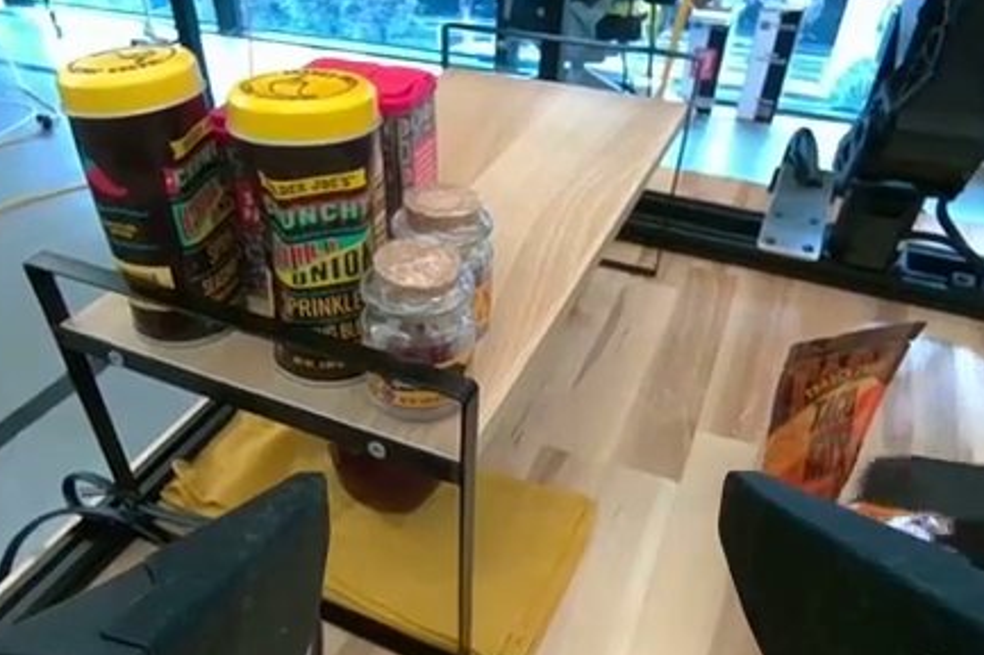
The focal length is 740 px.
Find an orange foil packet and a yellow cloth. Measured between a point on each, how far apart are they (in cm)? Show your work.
Orange foil packet: at (839, 369), depth ≈ 38.7 cm
Yellow cloth: at (396, 549), depth ≈ 40.2 cm
Offset across the image ≈ 25.5 cm
Depth offset = 40.2 − 38.7 = 1.5 cm
Distance = √(offset across the image² + depth offset²) = √(25.5² + 1.5²) = 25.5 cm
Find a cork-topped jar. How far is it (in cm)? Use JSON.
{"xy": [446, 217], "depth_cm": 28.1}
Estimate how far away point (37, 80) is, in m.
3.317
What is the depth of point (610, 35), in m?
2.301
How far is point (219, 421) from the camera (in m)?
0.468
